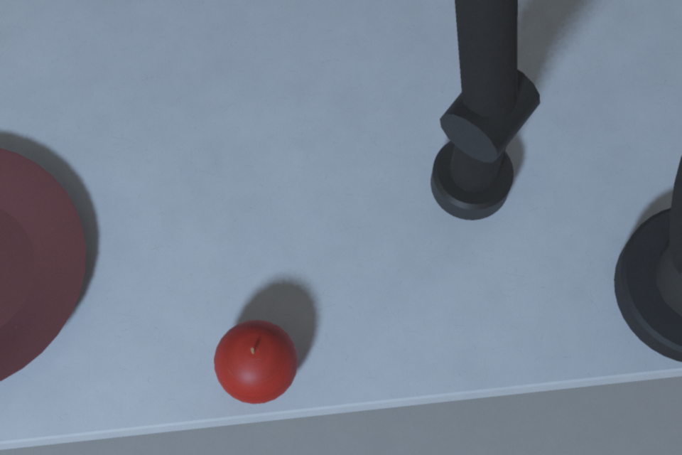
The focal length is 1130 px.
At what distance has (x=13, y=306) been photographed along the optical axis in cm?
103.2

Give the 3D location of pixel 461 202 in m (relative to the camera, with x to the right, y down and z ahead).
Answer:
(0.111, -0.023, 1.035)

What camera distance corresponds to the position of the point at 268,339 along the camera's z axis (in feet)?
3.147

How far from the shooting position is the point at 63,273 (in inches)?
40.62

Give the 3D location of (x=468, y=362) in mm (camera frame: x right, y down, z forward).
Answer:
(115, 122, 1018)

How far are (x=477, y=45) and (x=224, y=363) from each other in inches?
13.66

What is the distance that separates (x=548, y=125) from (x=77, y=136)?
0.458 metres

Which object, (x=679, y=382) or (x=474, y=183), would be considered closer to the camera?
(x=474, y=183)

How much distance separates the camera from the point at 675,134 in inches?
43.16

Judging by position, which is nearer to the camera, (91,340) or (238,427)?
(91,340)

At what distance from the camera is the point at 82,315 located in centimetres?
103.3

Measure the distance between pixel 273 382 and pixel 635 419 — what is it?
3.421 ft

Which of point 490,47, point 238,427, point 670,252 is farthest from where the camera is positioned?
point 238,427

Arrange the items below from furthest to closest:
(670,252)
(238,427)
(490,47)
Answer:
1. (238,427)
2. (670,252)
3. (490,47)

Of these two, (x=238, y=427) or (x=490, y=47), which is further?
(x=238, y=427)

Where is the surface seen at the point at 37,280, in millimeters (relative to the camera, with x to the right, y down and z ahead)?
(-280, 49, 1039)

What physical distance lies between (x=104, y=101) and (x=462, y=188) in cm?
36.2

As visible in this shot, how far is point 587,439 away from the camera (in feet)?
5.970

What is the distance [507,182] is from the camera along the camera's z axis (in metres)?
1.041

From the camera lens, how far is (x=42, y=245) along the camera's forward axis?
104.9 centimetres

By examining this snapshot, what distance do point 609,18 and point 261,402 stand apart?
0.525 m

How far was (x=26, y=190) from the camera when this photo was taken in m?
1.062

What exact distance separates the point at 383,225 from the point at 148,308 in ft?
0.763
